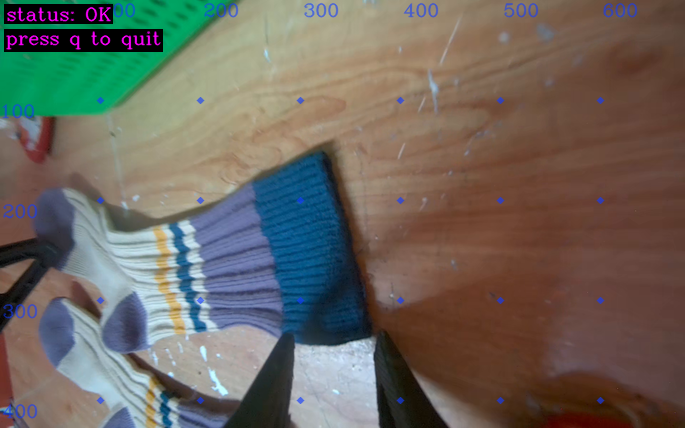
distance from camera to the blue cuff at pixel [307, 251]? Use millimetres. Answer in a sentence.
The blue cuff at pixel [307, 251] is at a depth of 107 mm.

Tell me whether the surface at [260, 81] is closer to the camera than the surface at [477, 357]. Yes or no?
no

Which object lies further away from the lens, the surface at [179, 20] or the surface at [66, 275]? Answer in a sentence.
Between the surface at [179, 20] and the surface at [66, 275], the greater distance from the camera belongs to the surface at [66, 275].

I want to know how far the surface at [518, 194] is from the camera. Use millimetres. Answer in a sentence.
In camera coordinates, the surface at [518, 194] has a depth of 72 mm.

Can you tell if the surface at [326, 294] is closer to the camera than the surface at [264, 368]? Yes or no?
no

